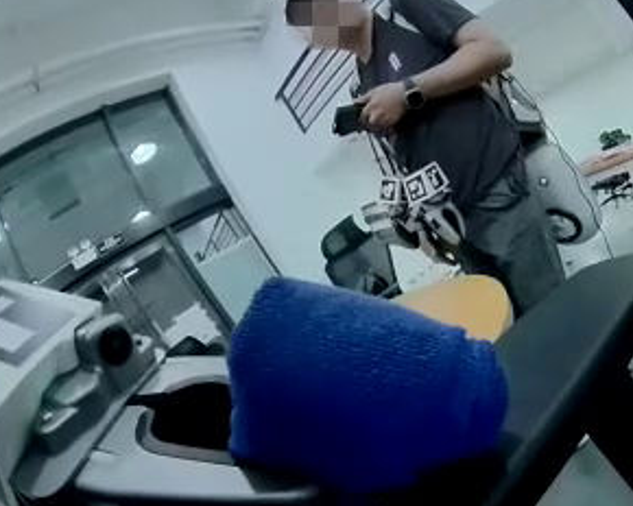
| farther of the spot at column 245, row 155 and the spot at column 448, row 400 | The spot at column 245, row 155. |
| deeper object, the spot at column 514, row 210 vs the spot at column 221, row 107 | The spot at column 221, row 107. |
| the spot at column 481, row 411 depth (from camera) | 0.08 m. |
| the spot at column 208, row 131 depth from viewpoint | 4.49 m. |
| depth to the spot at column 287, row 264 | 4.36 m. |
